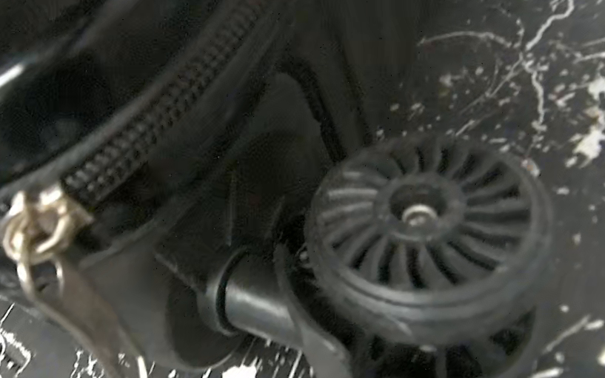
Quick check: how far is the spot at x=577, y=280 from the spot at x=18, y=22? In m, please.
It's about 0.141 metres.
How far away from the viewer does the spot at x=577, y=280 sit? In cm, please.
14.1 centimetres or so.
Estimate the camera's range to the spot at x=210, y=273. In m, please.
Roughly 0.118 metres from the viewpoint.
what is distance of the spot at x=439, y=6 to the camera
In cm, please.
That's 21.7 centimetres.
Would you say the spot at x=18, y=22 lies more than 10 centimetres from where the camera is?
No
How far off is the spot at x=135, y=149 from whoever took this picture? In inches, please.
About 3.3 inches from the camera.
